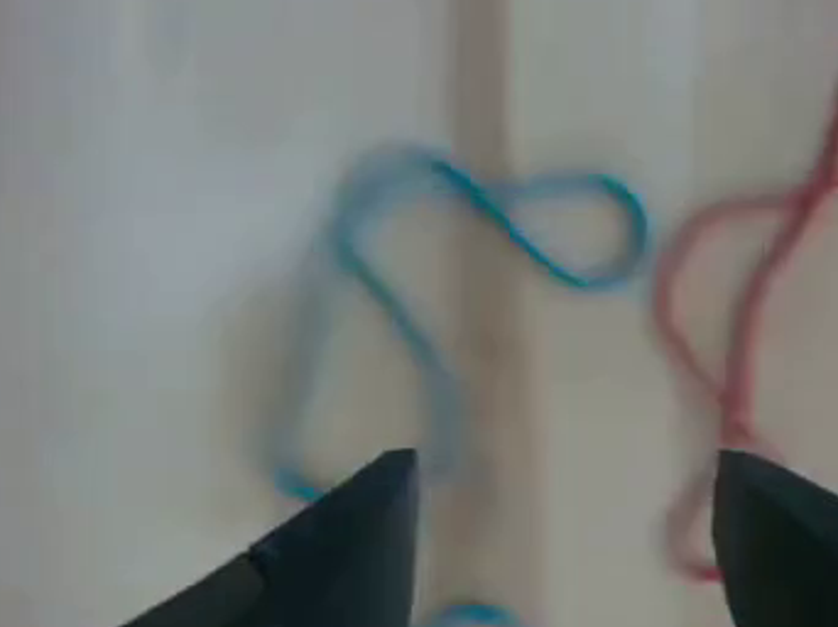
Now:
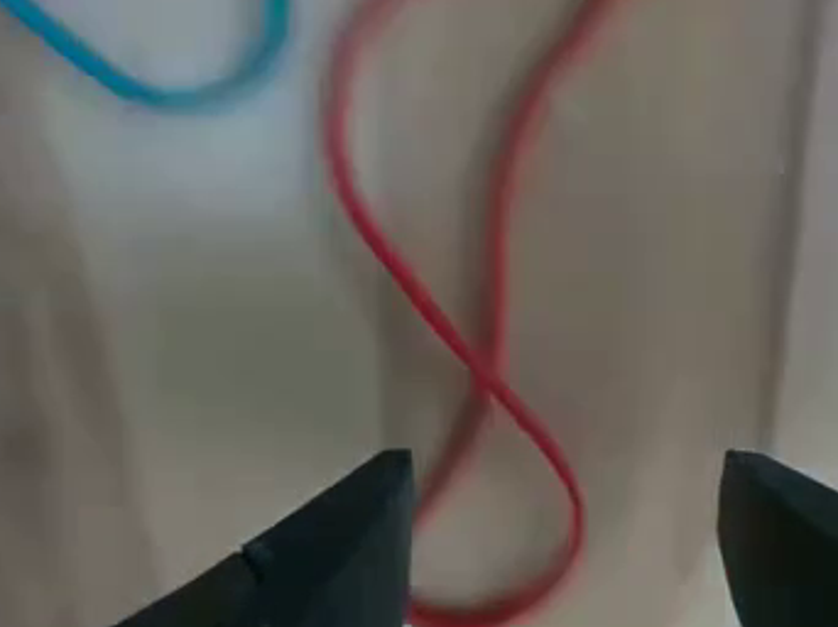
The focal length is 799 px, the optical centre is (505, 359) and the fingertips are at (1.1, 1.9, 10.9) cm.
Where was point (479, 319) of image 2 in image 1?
[730, 381]
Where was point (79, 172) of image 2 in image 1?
[538, 322]
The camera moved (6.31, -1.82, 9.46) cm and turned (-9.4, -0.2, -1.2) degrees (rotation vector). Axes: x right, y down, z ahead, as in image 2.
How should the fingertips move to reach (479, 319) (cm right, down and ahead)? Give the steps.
Match in image 1: (730, 381)
Lens distortion: small
With the camera's turn undone = (730, 381) rotated by (9.4, 0.2, 1.2) degrees = (736, 254)
Parallax in x = 736 - 479 = 257 px
Pixels from centre = 736 - 505 = 231 px
Depth = (focal length × move right - pixels from centre × move ahead) / parallax = (799 × 6.31 - 231 × 9.46) / 257 = (5041.69 - 2185.26) / 257 = 2856.43 / 257 = 11.1 cm
Right of the camera = (x - centre x) × depth / focal length = (479 - 505) × 11.1 / 799 = -0.4 cm
Down from the camera = (y - centre y) × depth / focal length = (319 - 359) × 11.1 / 799 = -0.6 cm
From the fingertips = (right, down, depth) - fingertips = (-0.4, -0.6, 11.1) - (1.1, 1.9, 10.9) = (-1.5, -2.5, 0.2) cm
Would closing now pinch that exact spot? no
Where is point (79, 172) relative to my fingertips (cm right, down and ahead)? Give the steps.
Match in image 1: (538, 322)
Lens distortion: small
With the camera's turn undone = (538, 322) rotated by (9.4, 0.2, 1.2) degrees = (544, 189)
Parallax in x = 544 - 79 = 465 px
Pixels from centre = 544 - 505 = 39 px
Depth = (focal length × move right - pixels from centre × move ahead) / parallax = (799 × 6.31 - 39 × 9.46) / 465 = (5041.69 - 368.94) / 465 = 4672.75 / 465 = 10.0 cm
Right of the camera = (x - centre x) × depth / focal length = (79 - 505) × 10.0 / 799 = -5.3 cm
Down from the camera = (y - centre y) × depth / focal length = (172 - 359) × 10.0 / 799 = -2.3 cm
From the fingertips = (right, down, depth) - fingertips = (-5.3, -2.3, 10.0) - (1.1, 1.9, 10.9) = (-6.4, -4.2, -0.9) cm
Would closing now pinch that exact spot? no
